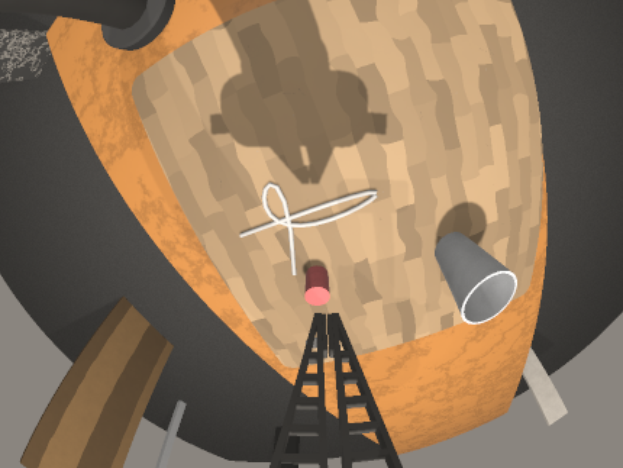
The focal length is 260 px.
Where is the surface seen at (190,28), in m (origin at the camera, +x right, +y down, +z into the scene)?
(-0.118, -0.201, 0.173)

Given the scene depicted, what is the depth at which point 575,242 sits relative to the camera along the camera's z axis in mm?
1244

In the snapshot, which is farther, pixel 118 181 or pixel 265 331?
pixel 265 331

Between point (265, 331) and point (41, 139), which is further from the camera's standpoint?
point (41, 139)

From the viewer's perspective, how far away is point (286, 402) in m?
2.066

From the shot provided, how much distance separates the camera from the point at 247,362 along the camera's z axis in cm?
175.4

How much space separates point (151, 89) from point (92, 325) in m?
2.712

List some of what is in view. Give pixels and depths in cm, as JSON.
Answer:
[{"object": "cylinder", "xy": [316, 286], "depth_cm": 25.9}, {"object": "cup", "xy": [473, 271], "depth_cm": 20.0}]

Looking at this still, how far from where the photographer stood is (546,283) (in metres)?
1.416

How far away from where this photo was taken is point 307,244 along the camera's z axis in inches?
10.99

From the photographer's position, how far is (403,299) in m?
0.317

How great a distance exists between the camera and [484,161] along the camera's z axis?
0.754 ft

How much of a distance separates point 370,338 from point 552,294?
92.64 inches

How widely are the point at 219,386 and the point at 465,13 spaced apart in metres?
2.650

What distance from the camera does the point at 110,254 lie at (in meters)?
1.323

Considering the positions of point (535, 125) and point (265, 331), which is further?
point (265, 331)

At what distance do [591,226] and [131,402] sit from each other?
143.79 inches

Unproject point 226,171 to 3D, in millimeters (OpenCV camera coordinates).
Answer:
(-85, -63, 242)
